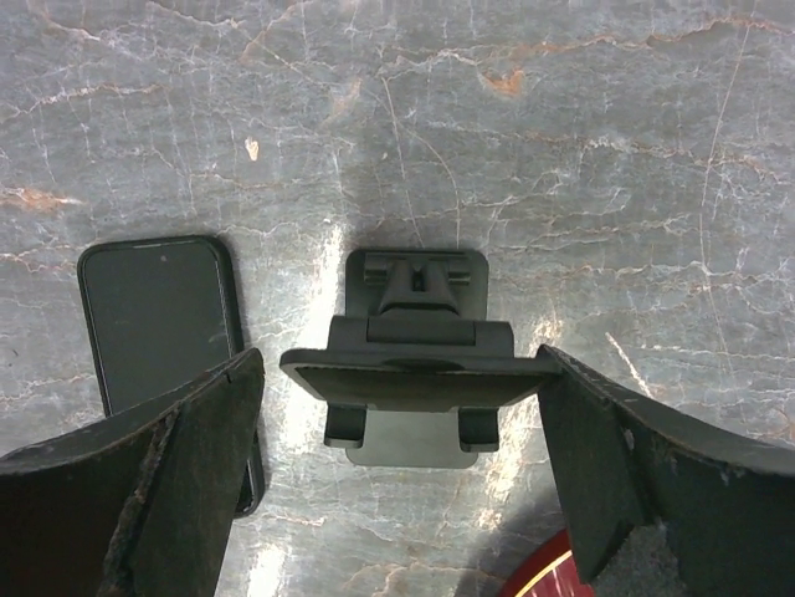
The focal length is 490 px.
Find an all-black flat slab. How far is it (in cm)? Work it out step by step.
Pixel: (154, 311)
Opposite edges: (87, 332), (238, 305)
Size in the image = √((238 - 87)² + (332 - 305)²) = 153 px
Actual size ≈ 7.8 cm
Depth = focal length × actual size / size in the image = 490 × 7.8 / 153 = 25.0 cm
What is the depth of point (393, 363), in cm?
11.9
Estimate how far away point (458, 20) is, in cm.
22.6
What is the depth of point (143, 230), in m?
0.246
